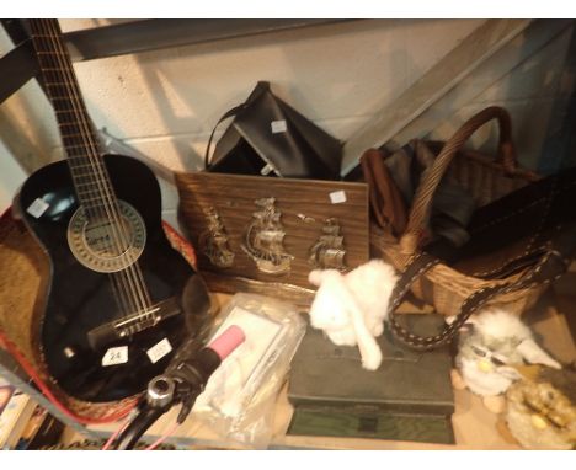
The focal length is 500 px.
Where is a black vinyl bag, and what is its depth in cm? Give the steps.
Position in the image: (273, 142)
Opposite edges: (213, 131), (341, 154)
Span in pixels = sqrt((341 - 213)^2 + (154 - 131)^2) = 130 px
True span ≈ 25.1 cm
Depth = focal length * true span / span in pixels = 500 * 25.1 / 130 = 96.5 cm
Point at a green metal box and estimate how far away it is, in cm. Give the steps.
Position in the image: (376, 391)
Opposite edges: (288, 389), (451, 389)
Span in pixels = 451 - 288 = 163 px
True span ≈ 27.7 cm
Depth = focal length * true span / span in pixels = 500 * 27.7 / 163 = 85.0 cm
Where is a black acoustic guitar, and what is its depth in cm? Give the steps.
Position in the image: (102, 252)
Opposite edges: (51, 20), (136, 393)
Span in pixels = sqrt((136 - 51)^2 + (393 - 20)^2) = 383 px
True span ≈ 68.2 cm
Depth = focal length * true span / span in pixels = 500 * 68.2 / 383 = 89.0 cm
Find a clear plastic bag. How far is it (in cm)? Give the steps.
Position in the image: (251, 369)
Opposite edges: (229, 443), (272, 299)
Span in pixels = sqrt((272 - 229)^2 + (443 - 299)^2) = 150 px
True span ≈ 27.5 cm
Depth = focal length * true span / span in pixels = 500 * 27.5 / 150 = 91.7 cm
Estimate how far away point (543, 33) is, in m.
0.920
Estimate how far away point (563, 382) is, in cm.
80.4
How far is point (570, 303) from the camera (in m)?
0.964
